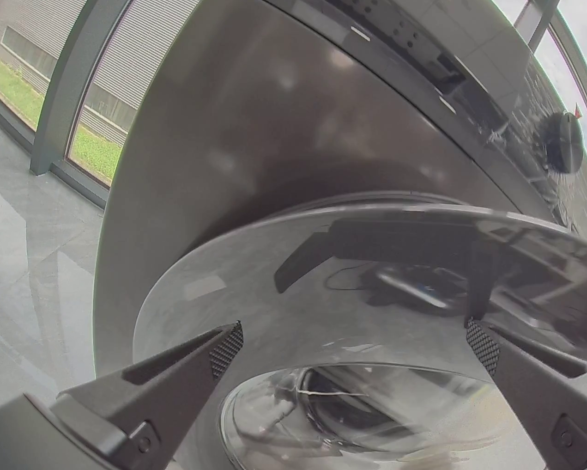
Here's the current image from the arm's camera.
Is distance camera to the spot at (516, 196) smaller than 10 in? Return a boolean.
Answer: True
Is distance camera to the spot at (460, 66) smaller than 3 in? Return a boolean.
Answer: False
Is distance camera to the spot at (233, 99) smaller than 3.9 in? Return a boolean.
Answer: False
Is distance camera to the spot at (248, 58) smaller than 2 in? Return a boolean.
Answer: False
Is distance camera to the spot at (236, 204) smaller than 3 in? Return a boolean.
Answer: False
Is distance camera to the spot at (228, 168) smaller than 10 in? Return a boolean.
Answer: True
